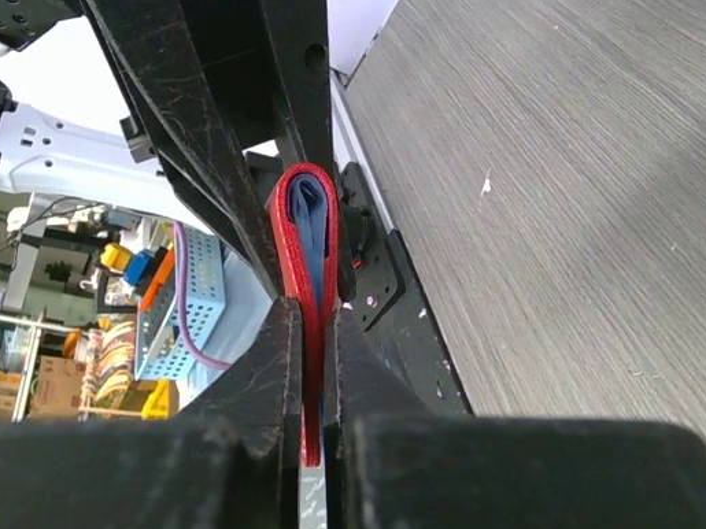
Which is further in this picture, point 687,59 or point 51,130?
point 51,130

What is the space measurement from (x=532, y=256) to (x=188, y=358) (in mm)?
688

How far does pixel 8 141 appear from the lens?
0.44 metres

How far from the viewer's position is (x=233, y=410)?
0.254 feet

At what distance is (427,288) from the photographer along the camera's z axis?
50.5cm

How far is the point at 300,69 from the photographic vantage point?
0.589 feet

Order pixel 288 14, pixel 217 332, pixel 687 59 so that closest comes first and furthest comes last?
pixel 288 14 < pixel 687 59 < pixel 217 332

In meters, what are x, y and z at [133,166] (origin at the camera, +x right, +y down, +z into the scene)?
(-0.183, -0.082, 0.482)

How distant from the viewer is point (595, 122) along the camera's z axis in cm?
38.9

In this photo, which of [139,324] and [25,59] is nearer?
[25,59]

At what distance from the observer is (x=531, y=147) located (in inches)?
17.12

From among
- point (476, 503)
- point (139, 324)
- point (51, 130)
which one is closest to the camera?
point (476, 503)

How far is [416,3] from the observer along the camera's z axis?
63.6cm

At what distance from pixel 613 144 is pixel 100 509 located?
396mm

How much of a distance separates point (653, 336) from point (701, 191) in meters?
0.08

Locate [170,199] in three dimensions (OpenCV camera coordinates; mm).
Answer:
(-157, -56, 500)

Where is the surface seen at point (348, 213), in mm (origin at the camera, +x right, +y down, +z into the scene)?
(-5, -53, 602)

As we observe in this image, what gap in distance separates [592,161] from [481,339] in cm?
14.5

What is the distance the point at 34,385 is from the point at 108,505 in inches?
176.56

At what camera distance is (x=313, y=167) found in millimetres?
139

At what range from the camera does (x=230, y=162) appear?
0.18 m

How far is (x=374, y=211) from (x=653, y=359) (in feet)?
1.07

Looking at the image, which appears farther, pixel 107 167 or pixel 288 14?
pixel 107 167
